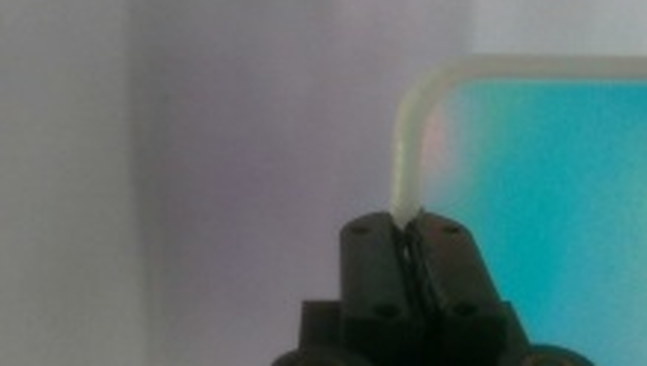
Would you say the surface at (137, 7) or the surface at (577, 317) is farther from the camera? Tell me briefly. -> The more distant is the surface at (137, 7).
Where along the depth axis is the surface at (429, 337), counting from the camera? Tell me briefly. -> Roughly 74 millimeters from the viewpoint.
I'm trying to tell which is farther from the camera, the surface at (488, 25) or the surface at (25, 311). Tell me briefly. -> I'd go with the surface at (488, 25).
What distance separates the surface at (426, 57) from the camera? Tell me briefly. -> I'd estimate 184 millimeters.
